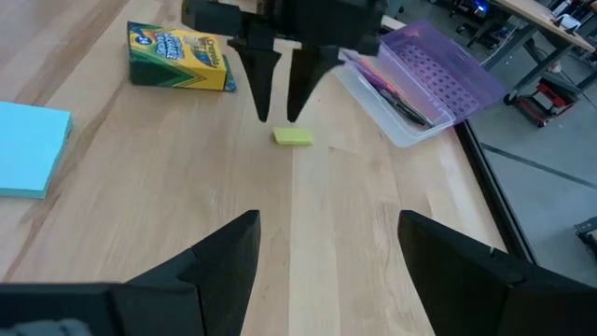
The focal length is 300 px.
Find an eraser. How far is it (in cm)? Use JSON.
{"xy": [293, 137], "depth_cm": 35.6}
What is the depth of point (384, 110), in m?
0.420
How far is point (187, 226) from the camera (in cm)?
25.1
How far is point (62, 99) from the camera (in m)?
0.275
